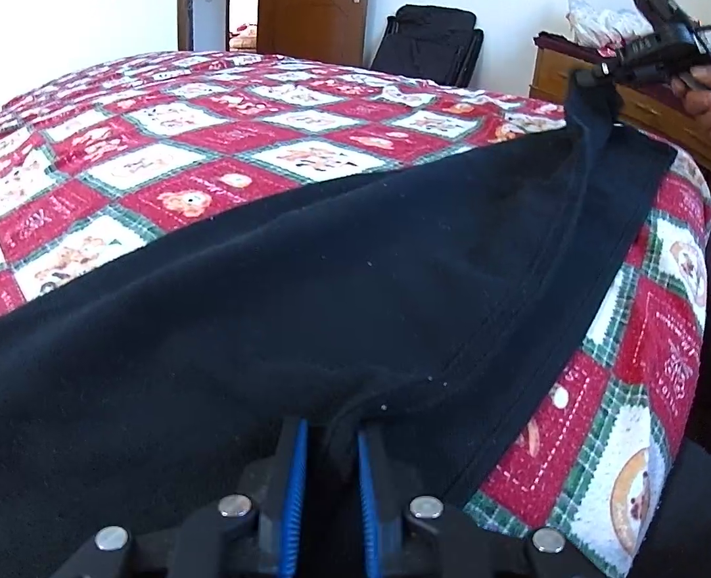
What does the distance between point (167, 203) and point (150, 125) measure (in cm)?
22.4

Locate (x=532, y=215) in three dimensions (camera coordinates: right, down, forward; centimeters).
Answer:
(10.9, -4.7, 22.8)

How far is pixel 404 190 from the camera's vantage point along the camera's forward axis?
218 mm

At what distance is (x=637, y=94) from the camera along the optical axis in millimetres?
1088

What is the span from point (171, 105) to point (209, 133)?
0.557 ft

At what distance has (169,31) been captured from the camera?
1.927 m

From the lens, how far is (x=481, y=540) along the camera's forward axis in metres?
0.061

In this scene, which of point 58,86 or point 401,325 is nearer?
point 401,325

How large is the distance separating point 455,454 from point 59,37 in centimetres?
249.0

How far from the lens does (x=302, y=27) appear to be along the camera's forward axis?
7.820 feet

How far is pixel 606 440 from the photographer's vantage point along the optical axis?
0.483 feet

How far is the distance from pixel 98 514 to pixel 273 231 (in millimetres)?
133

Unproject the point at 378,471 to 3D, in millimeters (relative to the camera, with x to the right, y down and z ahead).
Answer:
(6, 42, 87)

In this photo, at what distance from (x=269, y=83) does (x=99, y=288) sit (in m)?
0.560

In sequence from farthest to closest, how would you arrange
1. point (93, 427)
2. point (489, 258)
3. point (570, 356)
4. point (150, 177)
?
point (150, 177) → point (489, 258) → point (570, 356) → point (93, 427)

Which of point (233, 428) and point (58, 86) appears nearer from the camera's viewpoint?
point (233, 428)

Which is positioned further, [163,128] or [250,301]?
[163,128]

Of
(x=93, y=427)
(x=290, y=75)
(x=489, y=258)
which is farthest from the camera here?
(x=290, y=75)

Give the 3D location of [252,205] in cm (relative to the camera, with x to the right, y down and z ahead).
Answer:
(-5.5, -4.6, 20.9)

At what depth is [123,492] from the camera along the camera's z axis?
3.52 inches

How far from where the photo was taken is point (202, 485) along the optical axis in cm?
9.7

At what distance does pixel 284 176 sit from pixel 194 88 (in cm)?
40.4

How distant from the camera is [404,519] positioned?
70 mm
